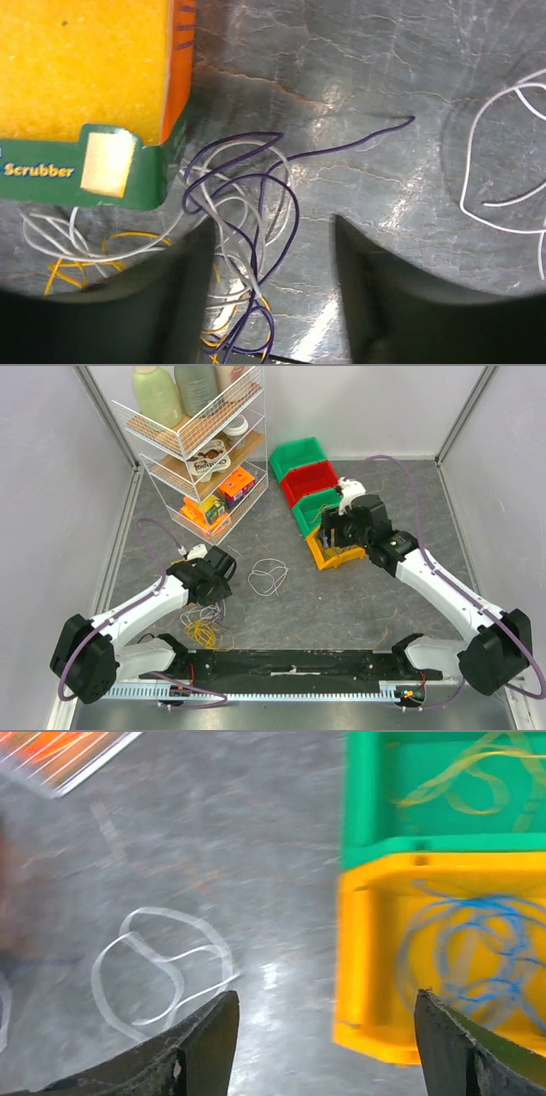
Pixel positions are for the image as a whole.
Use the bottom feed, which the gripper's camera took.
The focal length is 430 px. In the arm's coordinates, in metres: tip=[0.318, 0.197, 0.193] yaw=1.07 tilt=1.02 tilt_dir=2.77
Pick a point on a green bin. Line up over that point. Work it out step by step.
Green bin: at (360, 796)
Going straight down, the gripper lands at: (370, 1002)
Error right in the picture ≈ -0.002 m
Error up in the picture ≈ 0.140 m
Picture right, in the arm's axes = (cos(yaw), sin(yaw)) = (cos(1.07), sin(1.07)) = (0.480, 0.877)
Picture up, in the arm's axes = (-sin(yaw), cos(yaw)) = (-0.877, 0.480)
Move = error right · picture right + error up · picture up = -0.002 · (0.480, 0.877) + 0.140 · (-0.877, 0.480) = (-0.124, 0.065) m
Goal = tip + move = (0.318, 0.197) + (-0.124, 0.065) = (0.194, 0.262) m
Distance to move = √((-0.124)² + 0.065²) = 0.140 m
Lined up before moving (within 0.02 m)? 0.140 ≥ 0.02, so no
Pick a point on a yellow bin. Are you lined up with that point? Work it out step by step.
Yellow bin: at (357, 960)
Going straight down, the gripper lands at: (370, 1002)
Error right in the picture ≈ -0.006 m
Error up in the picture ≈ 0.028 m
Picture right, in the arm's axes = (cos(yaw), sin(yaw)) = (cos(1.07), sin(1.07)) = (0.480, 0.877)
Picture up, in the arm's axes = (-sin(yaw), cos(yaw)) = (-0.877, 0.480)
Move = error right · picture right + error up · picture up = -0.006 · (0.480, 0.877) + 0.028 · (-0.877, 0.480) = (-0.027, 0.008) m
Goal = tip + move = (0.318, 0.197) + (-0.027, 0.008) = (0.291, 0.205) m
Distance to move = √((-0.027)² + 0.008²) = 0.028 m
Lined up (within 0.02 m)? 0.028 ≥ 0.02, so no
